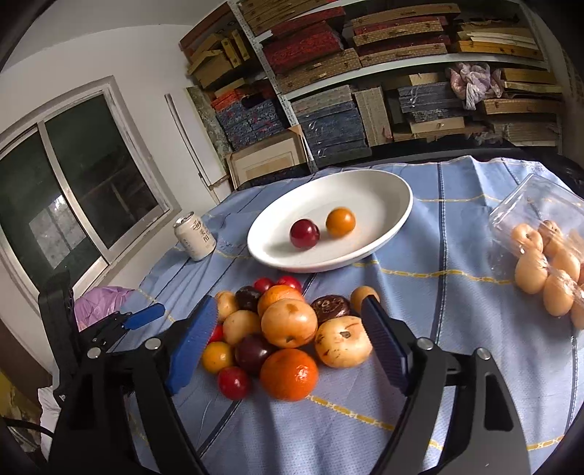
The depth of the spot at [258, 186] is 27.9 inches.
The distance between the camera and the spot at [150, 227] comes out to 49.8 inches.
Of the two, the spot at [226, 253] and the spot at [254, 174], the one nearest the camera is the spot at [226, 253].
The camera is separated from the spot at [383, 119] by 44.4 inches.
The distance separating the spot at [258, 186] and the spot at [254, 174] is roughly 37.2 inches.
The spot at [276, 117] and the spot at [227, 280] differ in depth, and the closer of them is the spot at [227, 280].
